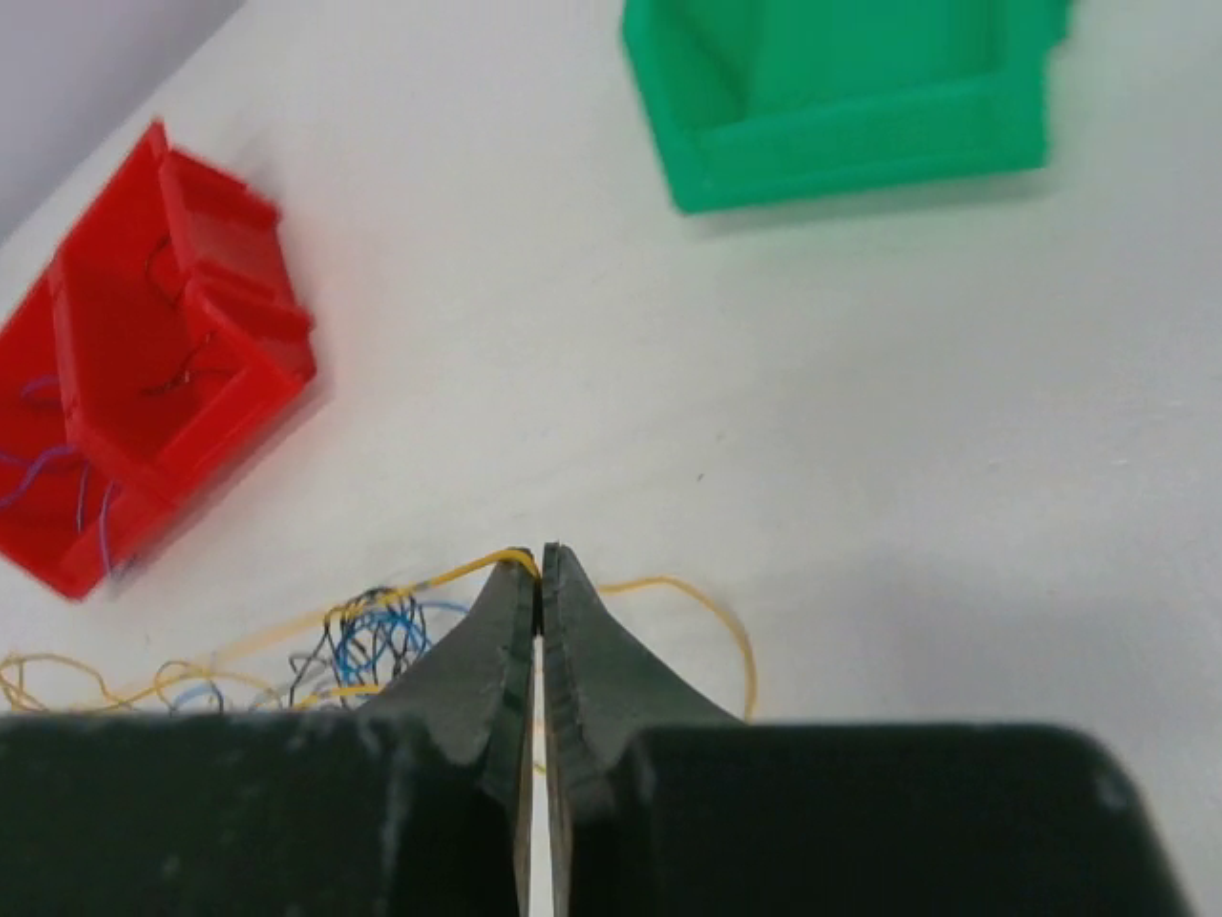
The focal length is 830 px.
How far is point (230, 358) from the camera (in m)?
0.506
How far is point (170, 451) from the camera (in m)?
0.453
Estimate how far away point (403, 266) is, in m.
0.436
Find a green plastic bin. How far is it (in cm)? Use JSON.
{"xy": [751, 96], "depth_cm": 32.2}
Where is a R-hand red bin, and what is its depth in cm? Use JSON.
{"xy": [178, 348], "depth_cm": 52.7}
